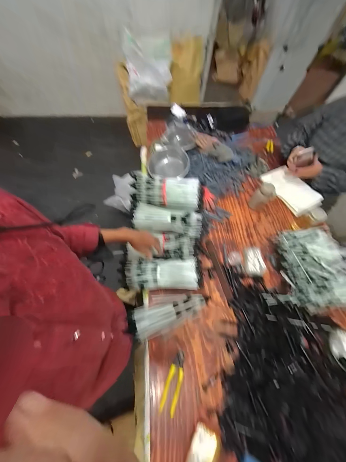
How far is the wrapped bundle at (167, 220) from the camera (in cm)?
69.5
